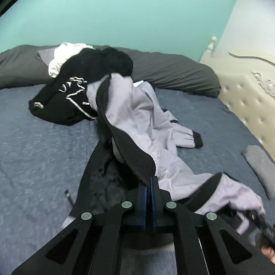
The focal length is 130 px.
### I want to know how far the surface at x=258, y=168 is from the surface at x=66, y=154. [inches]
31.0

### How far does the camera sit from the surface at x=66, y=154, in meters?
0.310

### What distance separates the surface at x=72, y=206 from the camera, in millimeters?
222

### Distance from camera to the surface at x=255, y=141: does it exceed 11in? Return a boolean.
True

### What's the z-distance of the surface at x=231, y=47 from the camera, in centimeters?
70.2

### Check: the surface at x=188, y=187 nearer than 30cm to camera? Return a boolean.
True

